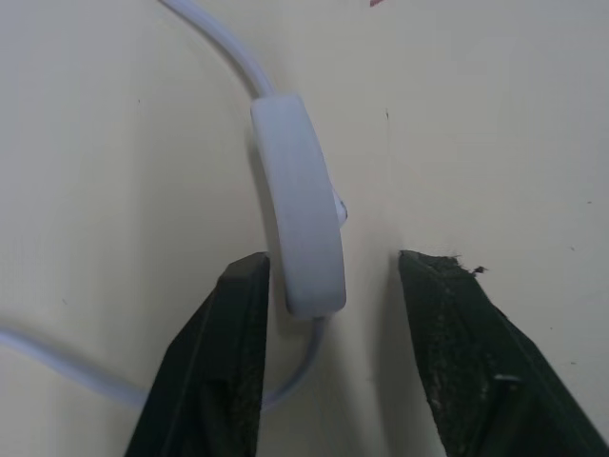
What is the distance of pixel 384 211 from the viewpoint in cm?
10.9

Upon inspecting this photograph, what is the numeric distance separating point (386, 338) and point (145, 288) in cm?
6.8

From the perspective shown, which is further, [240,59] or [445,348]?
[240,59]

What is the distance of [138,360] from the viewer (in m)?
0.10

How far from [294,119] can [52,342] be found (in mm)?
89

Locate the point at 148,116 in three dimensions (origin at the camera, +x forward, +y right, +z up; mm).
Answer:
(117, -49, 36)

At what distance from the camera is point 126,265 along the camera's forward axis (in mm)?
107

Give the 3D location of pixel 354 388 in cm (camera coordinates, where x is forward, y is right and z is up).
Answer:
(9.7, 1.3, -4.1)

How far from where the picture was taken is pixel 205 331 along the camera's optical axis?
6.8 cm

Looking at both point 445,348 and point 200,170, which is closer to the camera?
point 445,348

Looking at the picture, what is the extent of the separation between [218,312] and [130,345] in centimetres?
4.6

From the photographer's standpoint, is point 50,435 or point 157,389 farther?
point 50,435

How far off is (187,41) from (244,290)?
9.1cm

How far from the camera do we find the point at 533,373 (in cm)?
6.1

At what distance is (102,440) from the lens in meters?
0.10

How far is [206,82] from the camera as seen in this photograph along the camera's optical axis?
120 mm

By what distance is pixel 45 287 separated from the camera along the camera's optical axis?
0.344 ft

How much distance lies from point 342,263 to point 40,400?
0.09m

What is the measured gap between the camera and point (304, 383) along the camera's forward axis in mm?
97

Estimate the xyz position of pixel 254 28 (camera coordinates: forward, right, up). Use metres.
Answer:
(0.123, -0.017, 0.067)
